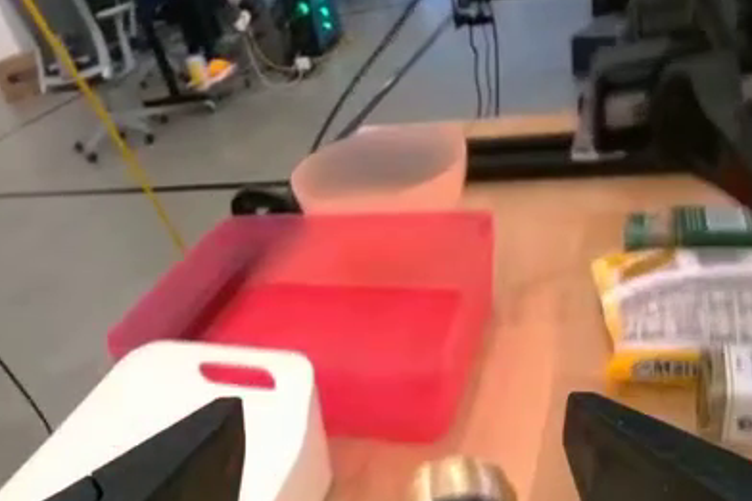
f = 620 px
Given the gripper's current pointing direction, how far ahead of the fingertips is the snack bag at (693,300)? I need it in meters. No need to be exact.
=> About 0.25 meters
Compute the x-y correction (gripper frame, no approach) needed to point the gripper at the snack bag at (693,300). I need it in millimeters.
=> Right by 200 millimeters, then down by 68 millimeters
